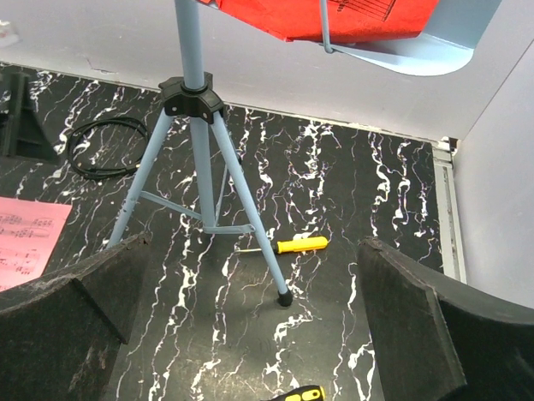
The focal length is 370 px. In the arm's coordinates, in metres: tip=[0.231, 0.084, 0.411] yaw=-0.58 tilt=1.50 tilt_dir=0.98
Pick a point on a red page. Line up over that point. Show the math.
Red page: at (374, 14)
Where the gripper would land: (244, 396)
Offset right in the picture ~ 0.051 m
Offset up in the picture ~ 0.085 m
Picture right, in the arm's axes = (cos(yaw), sin(yaw)) = (cos(-0.58), sin(-0.58)) = (0.836, -0.548)
Picture up, in the arm's axes = (-sin(yaw), cos(yaw)) = (0.548, 0.836)
Move = offset right * picture right + offset up * picture up = 0.051 * (0.836, -0.548) + 0.085 * (0.548, 0.836) = (0.089, 0.043) m
Target = tip + move = (0.231, 0.084) + (0.089, 0.043) = (0.320, 0.127) m
Distance to move = sqrt(0.089**2 + 0.043**2) = 0.099 m
Already lined up (within 0.02 m)? 0.099 >= 0.02, so no
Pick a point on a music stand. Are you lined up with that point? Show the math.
Music stand: at (190, 98)
Where the gripper would land: (244, 396)
Offset right in the picture ~ -0.058 m
Offset up in the picture ~ 0.212 m
Picture right, in the arm's axes = (cos(yaw), sin(yaw)) = (cos(-0.58), sin(-0.58)) = (0.836, -0.548)
Picture up, in the arm's axes = (-sin(yaw), cos(yaw)) = (0.548, 0.836)
Move = offset right * picture right + offset up * picture up = -0.058 * (0.836, -0.548) + 0.212 * (0.548, 0.836) = (0.068, 0.209) m
Target = tip + move = (0.231, 0.084) + (0.068, 0.209) = (0.299, 0.293) m
Distance to move = sqrt(0.068**2 + 0.209**2) = 0.220 m
Lined up (within 0.02 m)? 0.220 >= 0.02, so no
